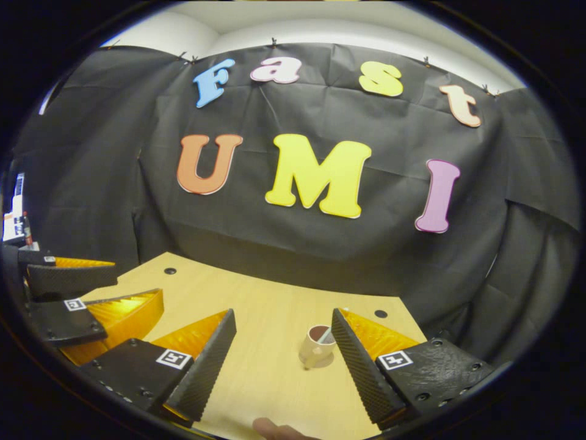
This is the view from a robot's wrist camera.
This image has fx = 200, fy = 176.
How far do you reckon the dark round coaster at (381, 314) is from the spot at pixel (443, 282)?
34.9 centimetres.
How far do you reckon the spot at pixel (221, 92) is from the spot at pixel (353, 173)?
77.7 centimetres.
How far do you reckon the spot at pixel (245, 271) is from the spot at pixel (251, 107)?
81.9 centimetres.
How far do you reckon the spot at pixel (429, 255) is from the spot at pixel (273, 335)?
66.0 centimetres.
